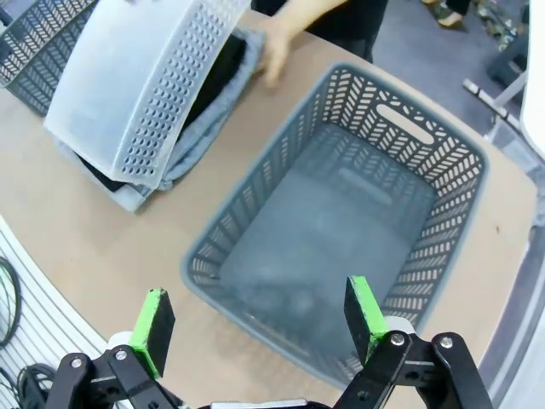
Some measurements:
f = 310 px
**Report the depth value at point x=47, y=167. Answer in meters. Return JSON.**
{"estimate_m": 0.429}

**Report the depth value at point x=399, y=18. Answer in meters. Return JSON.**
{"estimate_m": 1.695}

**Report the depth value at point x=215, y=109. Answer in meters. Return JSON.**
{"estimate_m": 0.399}

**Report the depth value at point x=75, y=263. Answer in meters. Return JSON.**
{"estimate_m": 0.389}

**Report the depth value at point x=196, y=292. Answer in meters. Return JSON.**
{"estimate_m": 0.259}

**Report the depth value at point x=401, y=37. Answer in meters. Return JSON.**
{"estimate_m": 1.641}

